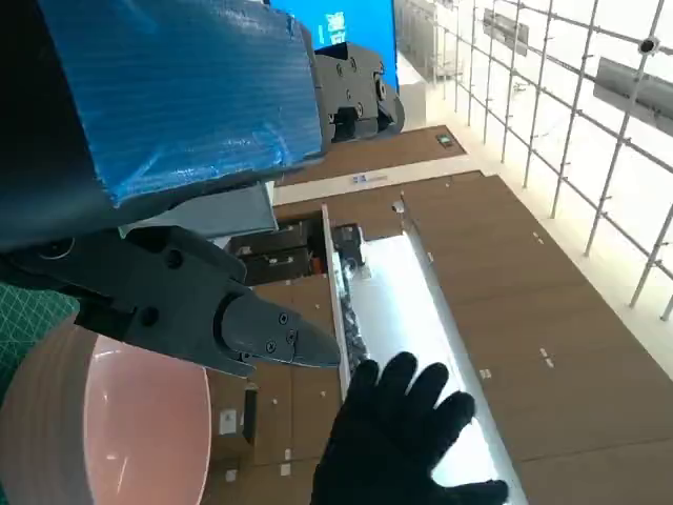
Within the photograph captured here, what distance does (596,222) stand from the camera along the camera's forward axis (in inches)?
113.59

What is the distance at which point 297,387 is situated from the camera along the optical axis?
6.946 feet

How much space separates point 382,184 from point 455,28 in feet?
7.628

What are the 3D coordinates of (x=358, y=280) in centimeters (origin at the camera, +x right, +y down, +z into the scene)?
(16.2, 17.8, 292.3)

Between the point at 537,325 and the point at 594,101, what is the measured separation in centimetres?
179.5

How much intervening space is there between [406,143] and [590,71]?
1.766m

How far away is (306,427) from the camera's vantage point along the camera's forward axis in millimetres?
1953

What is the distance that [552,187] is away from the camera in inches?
133.78

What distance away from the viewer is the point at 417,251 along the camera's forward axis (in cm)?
297.3

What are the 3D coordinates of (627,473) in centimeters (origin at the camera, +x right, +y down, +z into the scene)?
(116.0, 86.9, 162.4)

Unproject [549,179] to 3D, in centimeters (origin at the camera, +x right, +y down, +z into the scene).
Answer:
(180.0, -63.7, 344.3)

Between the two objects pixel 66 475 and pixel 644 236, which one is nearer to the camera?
pixel 66 475

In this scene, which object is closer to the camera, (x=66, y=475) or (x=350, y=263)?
(x=66, y=475)

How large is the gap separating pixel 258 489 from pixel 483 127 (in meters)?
3.953

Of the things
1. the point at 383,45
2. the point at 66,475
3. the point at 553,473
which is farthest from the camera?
the point at 553,473

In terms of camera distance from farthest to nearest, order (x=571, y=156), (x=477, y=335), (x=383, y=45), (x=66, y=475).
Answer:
(x=571, y=156), (x=477, y=335), (x=383, y=45), (x=66, y=475)

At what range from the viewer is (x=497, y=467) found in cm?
184.1

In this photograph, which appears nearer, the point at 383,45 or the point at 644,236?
the point at 383,45

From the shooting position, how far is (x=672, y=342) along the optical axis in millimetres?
2233

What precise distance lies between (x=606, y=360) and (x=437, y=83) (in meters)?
3.910

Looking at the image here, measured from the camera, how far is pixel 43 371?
10.48 inches

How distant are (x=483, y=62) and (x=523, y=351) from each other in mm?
3382

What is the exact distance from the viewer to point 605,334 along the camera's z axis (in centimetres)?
212.7
